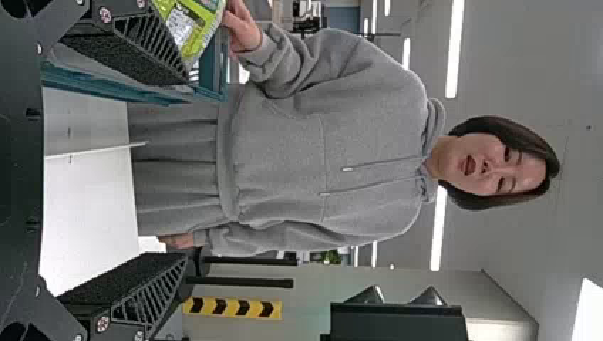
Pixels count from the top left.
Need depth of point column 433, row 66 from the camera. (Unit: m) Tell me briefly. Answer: Around 4.57 meters.
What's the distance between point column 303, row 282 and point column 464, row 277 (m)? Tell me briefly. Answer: It comes to 1.52 meters.
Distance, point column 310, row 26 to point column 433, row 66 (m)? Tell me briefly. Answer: 4.59 meters or so.
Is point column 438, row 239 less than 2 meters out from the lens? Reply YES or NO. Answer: NO
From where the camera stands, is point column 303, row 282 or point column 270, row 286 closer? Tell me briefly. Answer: Point column 270, row 286 is closer.
